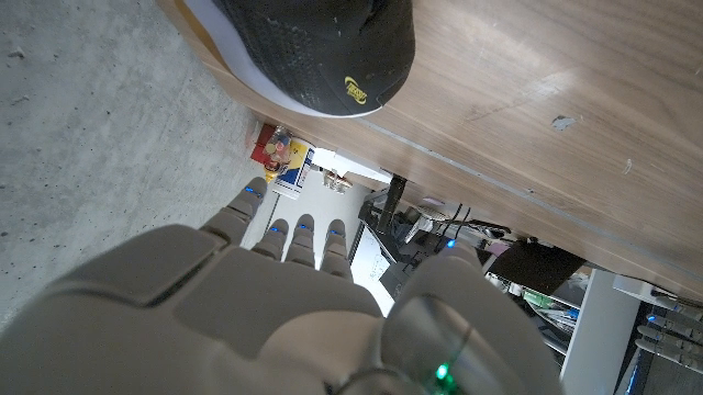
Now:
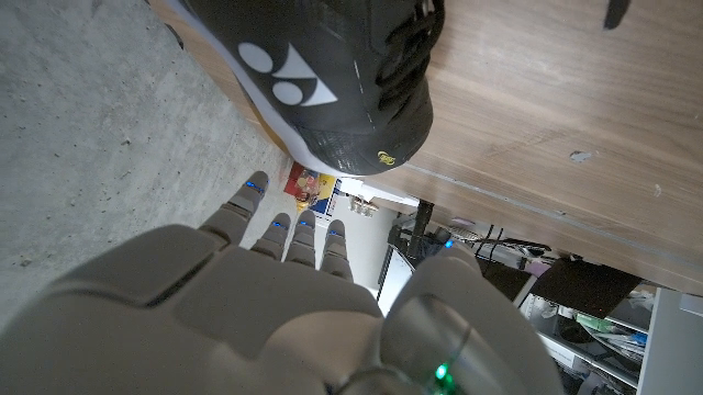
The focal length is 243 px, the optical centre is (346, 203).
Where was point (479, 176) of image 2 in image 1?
[455, 146]
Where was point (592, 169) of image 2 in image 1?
[571, 139]
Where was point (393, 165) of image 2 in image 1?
[365, 105]
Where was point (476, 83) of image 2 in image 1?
[467, 15]
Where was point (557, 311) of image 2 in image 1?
[508, 289]
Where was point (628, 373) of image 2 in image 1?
[560, 343]
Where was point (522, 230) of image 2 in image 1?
[488, 210]
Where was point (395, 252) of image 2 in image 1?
[366, 229]
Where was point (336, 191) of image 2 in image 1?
[308, 162]
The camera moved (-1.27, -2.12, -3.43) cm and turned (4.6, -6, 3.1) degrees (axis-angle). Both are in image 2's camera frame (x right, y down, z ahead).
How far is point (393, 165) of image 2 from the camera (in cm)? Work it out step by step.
Match in image 1: (365, 105)
Lens distortion: small, but non-square pixels can throw off triangulation
Estimated depth ≈ 21.2 cm
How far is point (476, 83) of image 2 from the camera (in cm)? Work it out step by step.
Match in image 1: (467, 15)
Lens distortion: small, but non-square pixels can throw off triangulation
Estimated depth ≈ 21.0 cm
